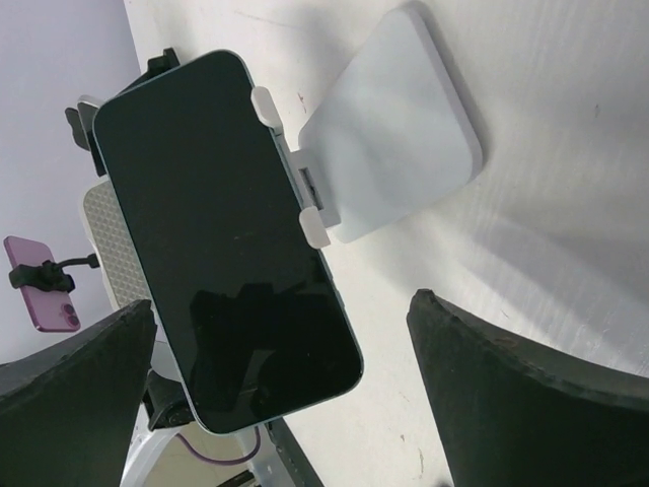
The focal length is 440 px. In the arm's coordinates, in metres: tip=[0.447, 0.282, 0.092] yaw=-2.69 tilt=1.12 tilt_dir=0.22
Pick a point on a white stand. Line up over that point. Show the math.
White stand: at (394, 122)
Going straight down, the gripper lands at: (445, 241)
Gap right in the picture ≈ -0.031 m
Gap up in the picture ≈ 0.039 m
Picture right, in the arm's axes = (cos(yaw), sin(yaw)) = (cos(-2.69), sin(-2.69)) = (-0.900, -0.436)
Picture up, in the arm's axes = (-sin(yaw), cos(yaw)) = (0.436, -0.900)
Move = gap right * picture right + gap up * picture up = -0.031 * (-0.900, -0.436) + 0.039 * (0.436, -0.900) = (0.045, -0.022) m
Target = tip + move = (0.447, 0.282) + (0.045, -0.022) = (0.492, 0.260) m
Length of the move = sqrt(0.045^2 + (-0.022)^2) = 0.050 m
Already lined up (within 0.02 m)? 0.050 >= 0.02, so no
